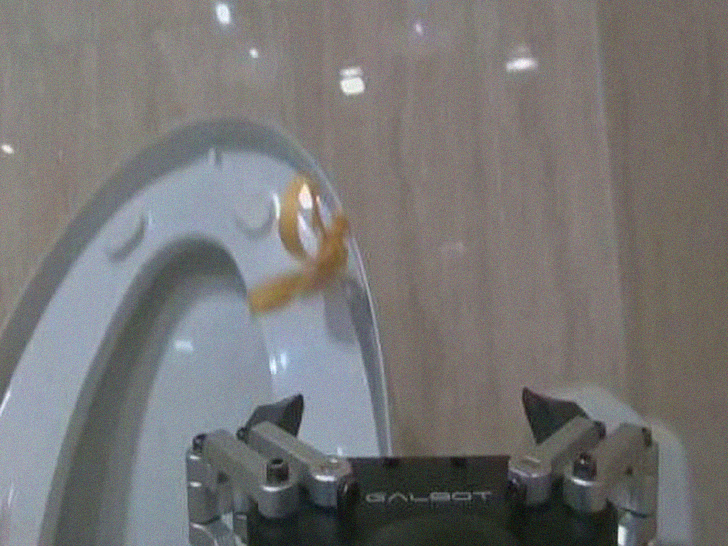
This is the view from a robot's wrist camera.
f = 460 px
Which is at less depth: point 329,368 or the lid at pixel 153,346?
Point 329,368
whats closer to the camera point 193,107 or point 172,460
Point 172,460
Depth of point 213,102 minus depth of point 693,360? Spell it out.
Thirty-one centimetres
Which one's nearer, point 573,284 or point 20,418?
Point 20,418
